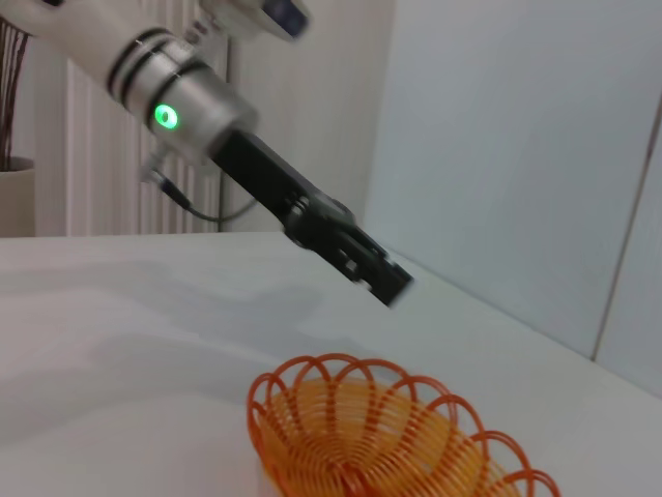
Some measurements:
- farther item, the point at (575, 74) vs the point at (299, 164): point at (299, 164)
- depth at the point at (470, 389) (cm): 45
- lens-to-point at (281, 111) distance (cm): 153
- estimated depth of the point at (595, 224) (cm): 52
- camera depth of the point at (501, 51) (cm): 61
